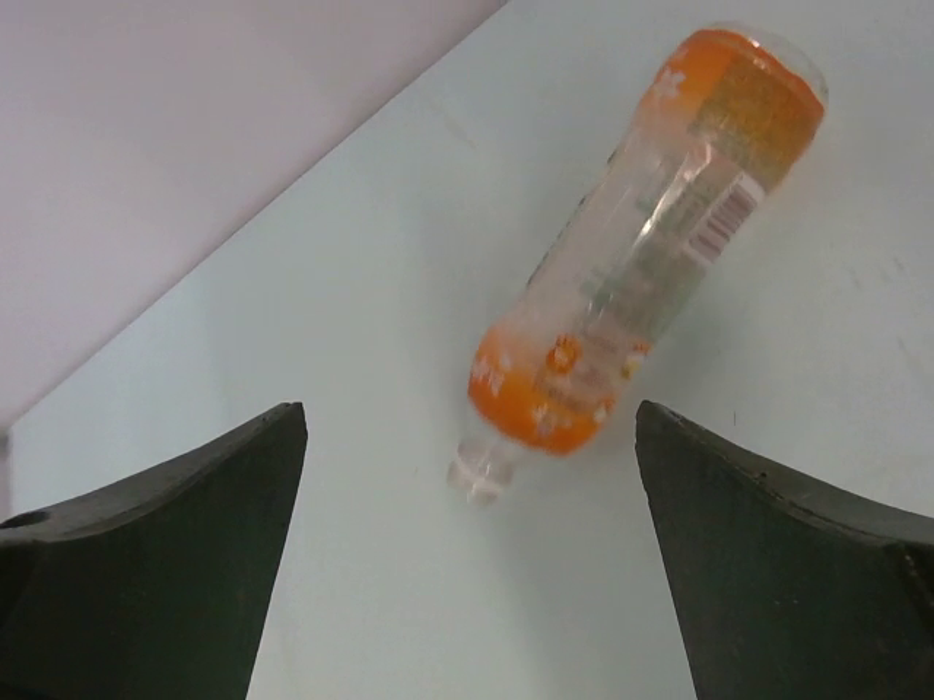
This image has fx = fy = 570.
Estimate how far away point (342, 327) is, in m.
0.380
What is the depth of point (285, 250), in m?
0.424
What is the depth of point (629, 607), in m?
0.256
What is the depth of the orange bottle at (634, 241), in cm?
23.2
